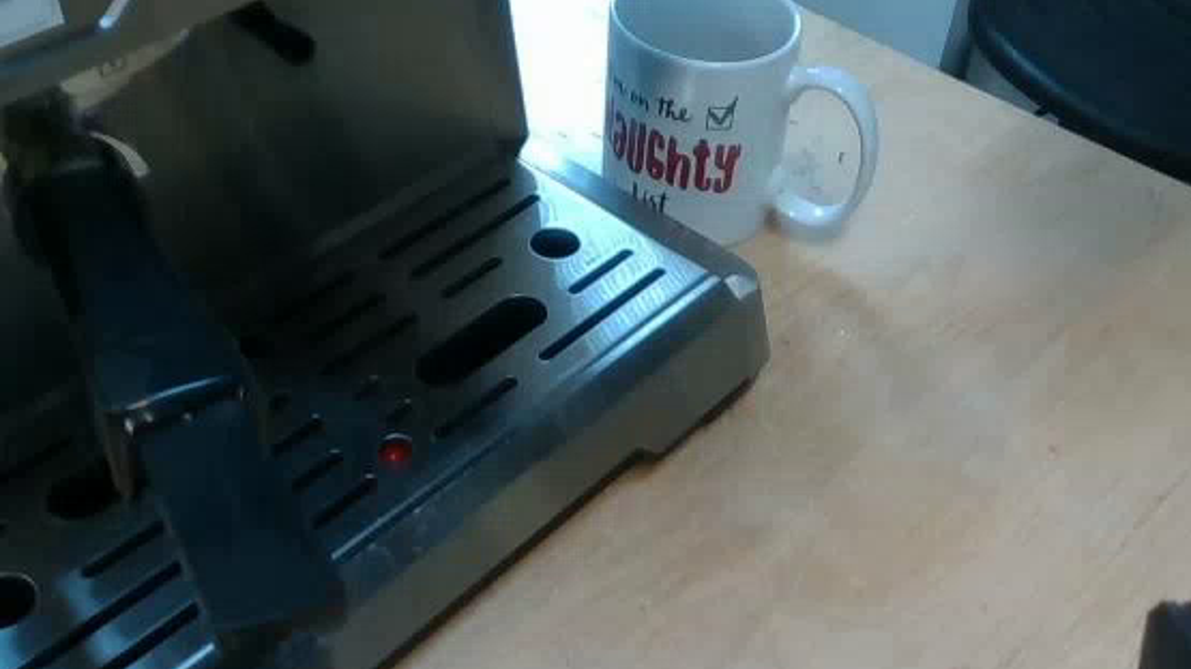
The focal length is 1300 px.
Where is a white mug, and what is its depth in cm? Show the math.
Position in the image: (702, 80)
Edge pixels: (608, 106), (872, 106)
Size in pixels = 872 - 608 = 264 px
Real size ≈ 11.0 cm
Depth = focal length · real size / size in pixels = 1300 · 11.0 / 264 = 54.2 cm
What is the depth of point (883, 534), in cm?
47.7
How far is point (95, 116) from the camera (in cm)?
28.3
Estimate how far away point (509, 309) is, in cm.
46.2
